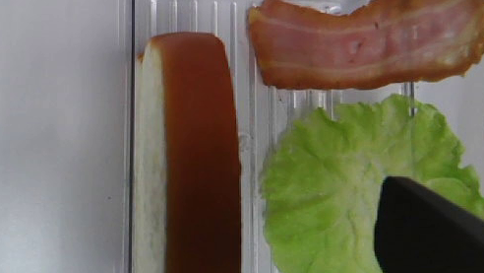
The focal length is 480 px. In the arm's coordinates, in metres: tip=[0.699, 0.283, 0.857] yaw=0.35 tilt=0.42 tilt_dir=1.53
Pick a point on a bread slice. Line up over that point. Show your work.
Bread slice: pixel (188, 188)
Where the gripper would land: (180, 214)
Offset right in the picture ≈ 0.001 m
Offset up in the picture ≈ 0.006 m
Picture right, in the arm's axes = (cos(yaw), sin(yaw)) = (cos(0.35), sin(0.35)) = (0.939, 0.343)
Picture up, in the arm's axes = (-sin(yaw), cos(yaw)) = (-0.343, 0.939)
Move = offset right * picture right + offset up * picture up = 0.001 * (0.939, 0.343) + 0.006 * (-0.343, 0.939) = (-0.001, 0.006) m
Target = tip + move = (0.699, 0.283) + (-0.001, 0.006) = (0.698, 0.289) m
Length of the move = sqrt((-0.001)^2 + 0.006^2) = 0.006 m
Lined up before the move (within 0.02 m)? 0.006 < 0.02, so yes
